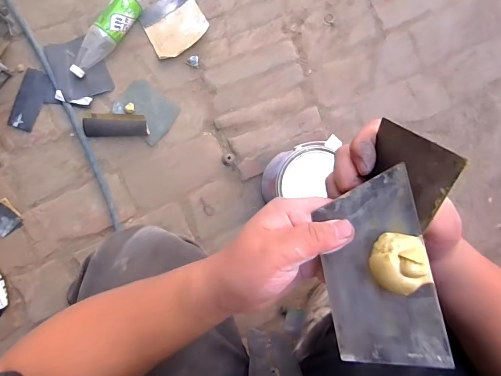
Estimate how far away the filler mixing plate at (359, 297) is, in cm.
24.8
